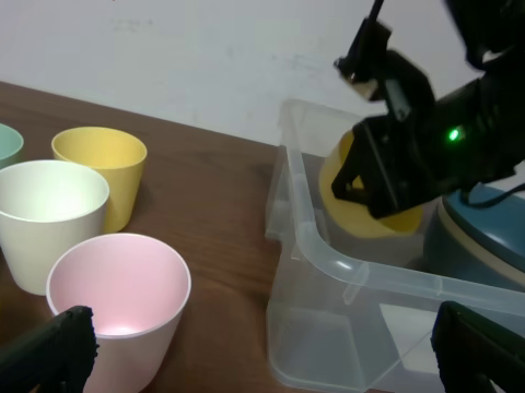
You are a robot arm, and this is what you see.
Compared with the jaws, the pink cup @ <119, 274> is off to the left.
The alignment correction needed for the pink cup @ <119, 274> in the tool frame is 9.2cm to the left and 7.9cm down.
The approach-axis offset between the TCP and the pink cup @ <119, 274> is 11.9cm.
